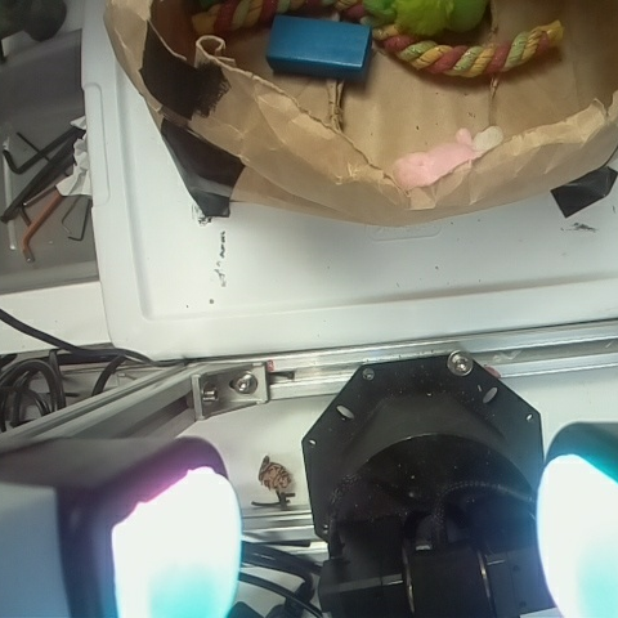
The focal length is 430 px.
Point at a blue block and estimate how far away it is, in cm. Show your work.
Position in the image: (318, 48)
Edge pixels: (269, 42), (369, 54)
Apparent span = sqrt((369 - 269)^2 + (54 - 42)^2) = 101 px
Real span: about 6.4 cm
Depth = focal length * real span / apparent span = 430 * 6.4 / 101 = 27.2 cm
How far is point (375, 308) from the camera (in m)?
0.28
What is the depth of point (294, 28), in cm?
26.0
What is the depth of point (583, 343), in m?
0.28
